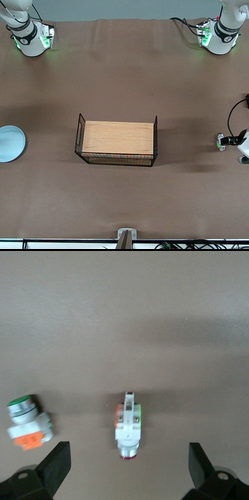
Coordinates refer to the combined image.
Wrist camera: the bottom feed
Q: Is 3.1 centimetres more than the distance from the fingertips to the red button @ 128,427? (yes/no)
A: no
